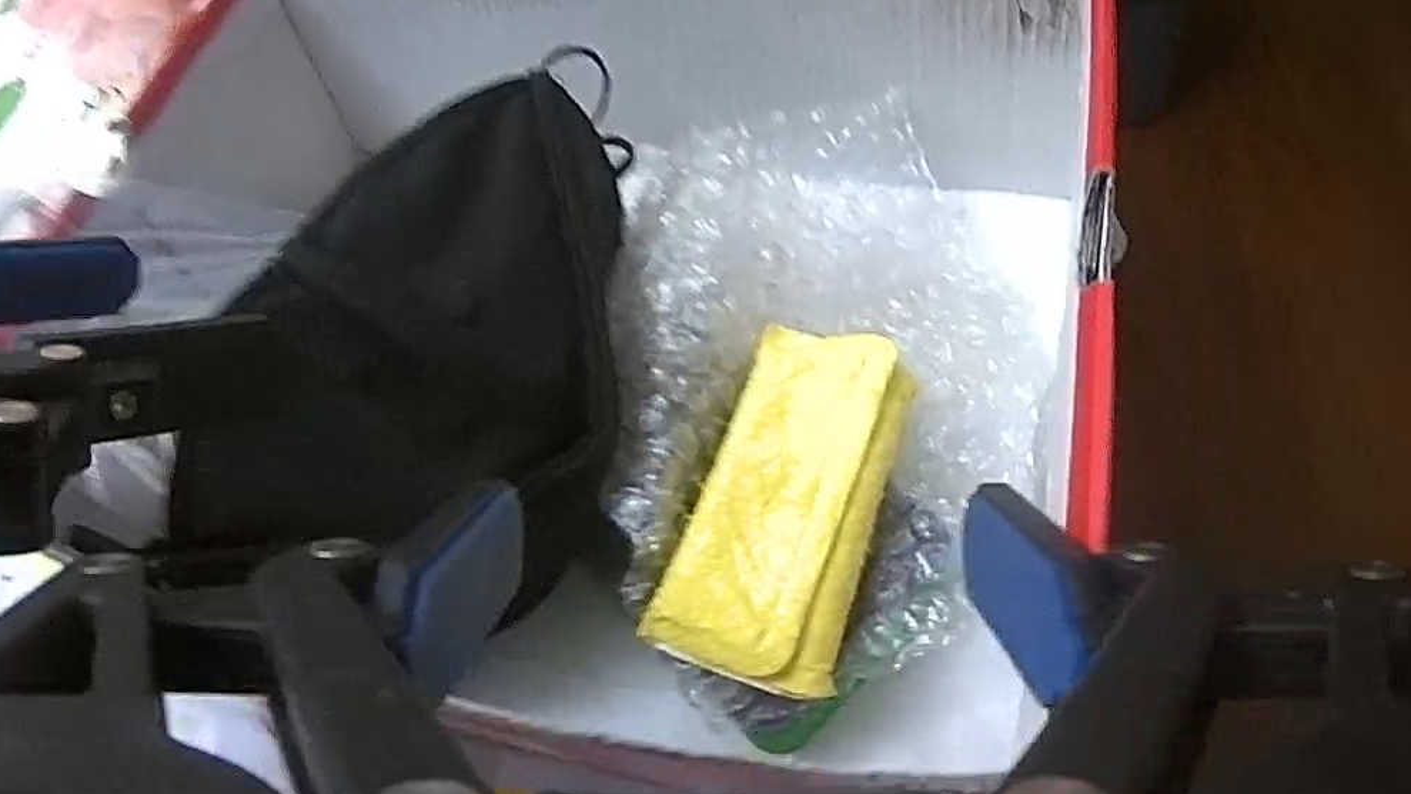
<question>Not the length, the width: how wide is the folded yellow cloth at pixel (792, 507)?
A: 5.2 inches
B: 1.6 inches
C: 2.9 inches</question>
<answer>B</answer>
